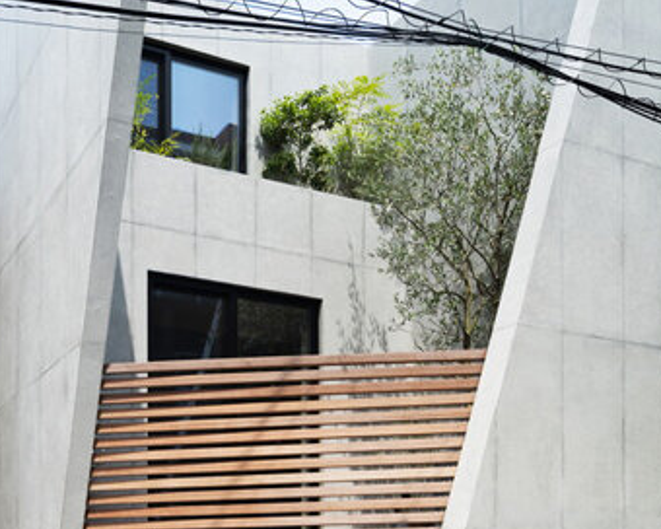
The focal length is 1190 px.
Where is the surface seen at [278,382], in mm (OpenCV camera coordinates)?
(-415, 945, 9582)

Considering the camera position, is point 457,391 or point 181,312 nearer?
point 457,391

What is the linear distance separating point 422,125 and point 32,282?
422cm

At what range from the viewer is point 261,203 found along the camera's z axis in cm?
1276

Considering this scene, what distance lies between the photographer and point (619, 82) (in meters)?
9.80

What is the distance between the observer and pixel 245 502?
31.3 ft

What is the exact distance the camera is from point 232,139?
13942mm

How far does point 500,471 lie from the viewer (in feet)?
29.3

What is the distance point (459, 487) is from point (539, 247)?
193 centimetres

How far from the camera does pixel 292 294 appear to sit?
12.9 meters

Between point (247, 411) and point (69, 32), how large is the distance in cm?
384

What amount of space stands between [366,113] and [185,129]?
2.14 m

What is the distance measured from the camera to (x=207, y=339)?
1243 centimetres

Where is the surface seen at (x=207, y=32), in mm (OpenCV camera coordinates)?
(-1410, -2653, 13592)

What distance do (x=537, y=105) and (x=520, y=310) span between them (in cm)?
327

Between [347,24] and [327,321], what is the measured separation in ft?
16.5

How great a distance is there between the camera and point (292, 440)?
9.60 metres

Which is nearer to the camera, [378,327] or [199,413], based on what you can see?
[199,413]

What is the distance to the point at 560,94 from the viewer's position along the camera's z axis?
9592 mm

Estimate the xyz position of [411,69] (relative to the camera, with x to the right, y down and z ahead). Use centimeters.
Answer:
(87, -210, 1284)

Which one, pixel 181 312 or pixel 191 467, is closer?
pixel 191 467
